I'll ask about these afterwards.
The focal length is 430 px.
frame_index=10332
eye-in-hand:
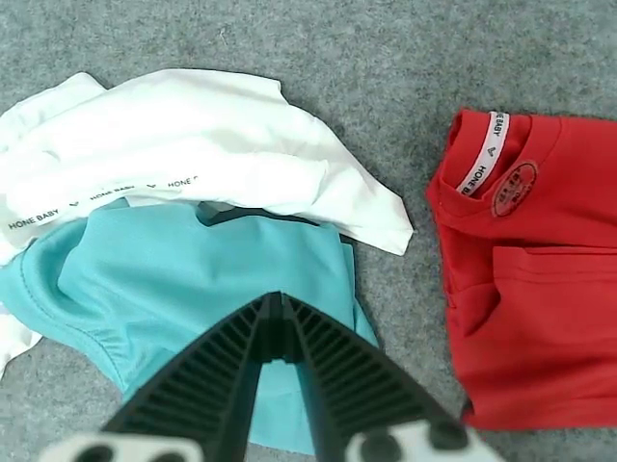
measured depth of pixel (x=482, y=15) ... 27 centimetres
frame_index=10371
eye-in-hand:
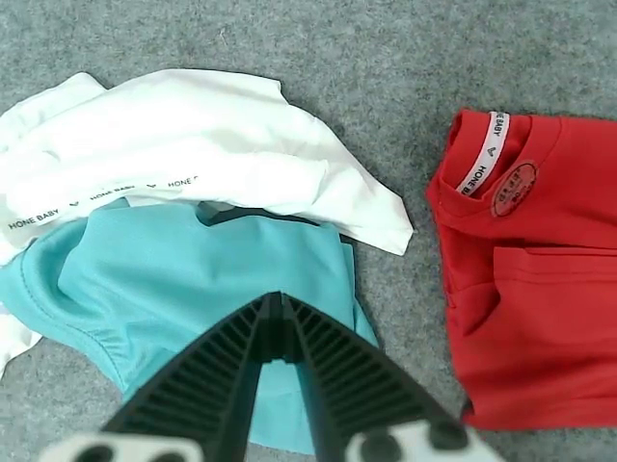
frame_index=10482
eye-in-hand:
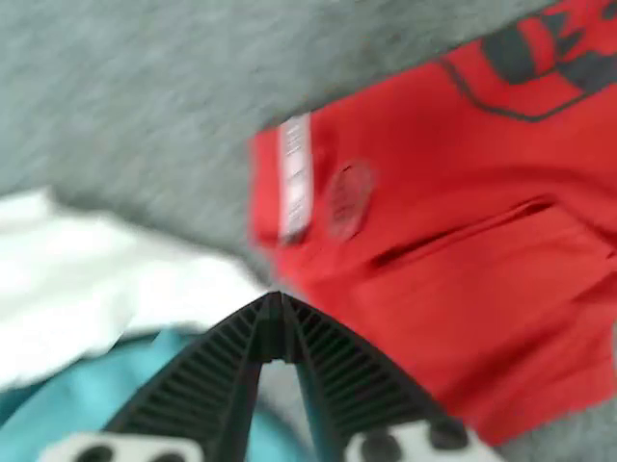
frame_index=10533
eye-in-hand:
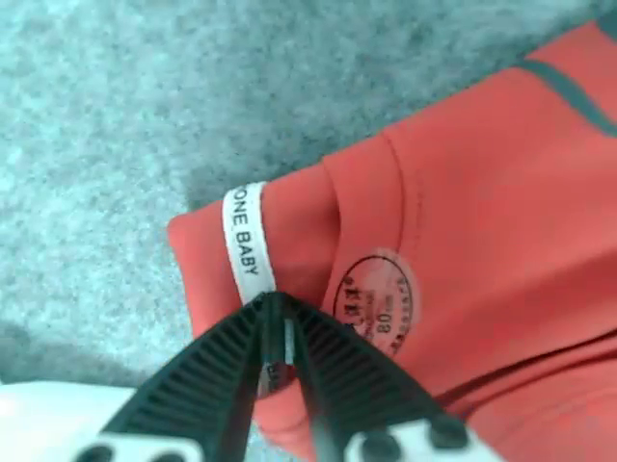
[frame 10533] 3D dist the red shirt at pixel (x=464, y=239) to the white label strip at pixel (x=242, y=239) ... 6 centimetres
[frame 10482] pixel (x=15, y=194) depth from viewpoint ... 23 centimetres
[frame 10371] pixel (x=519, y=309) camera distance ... 25 centimetres
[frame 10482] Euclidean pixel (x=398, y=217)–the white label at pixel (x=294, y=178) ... 5 centimetres
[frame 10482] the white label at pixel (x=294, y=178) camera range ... 19 centimetres
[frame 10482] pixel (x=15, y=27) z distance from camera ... 23 centimetres
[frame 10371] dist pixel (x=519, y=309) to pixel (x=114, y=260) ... 22 centimetres
